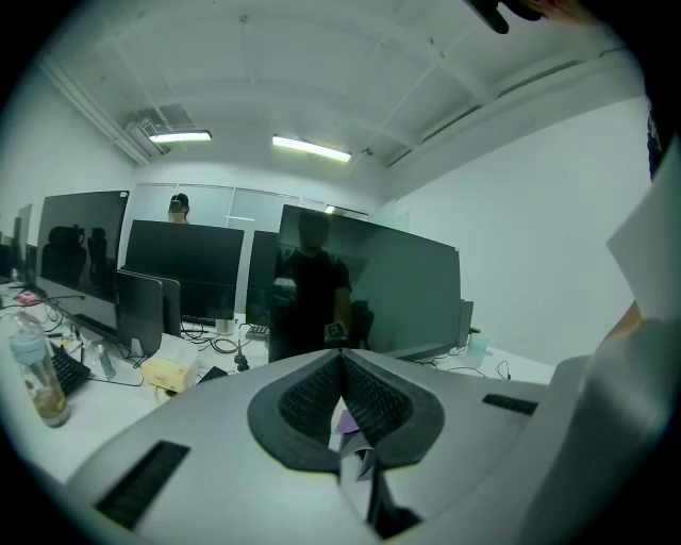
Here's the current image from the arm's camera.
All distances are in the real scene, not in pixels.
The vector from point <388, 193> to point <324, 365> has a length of 3.88 meters.
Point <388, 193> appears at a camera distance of 3.34 meters.
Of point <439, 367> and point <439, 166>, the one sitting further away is point <439, 166>.
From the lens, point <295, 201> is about 2.92 meters away.
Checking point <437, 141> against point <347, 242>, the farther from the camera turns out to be point <437, 141>.
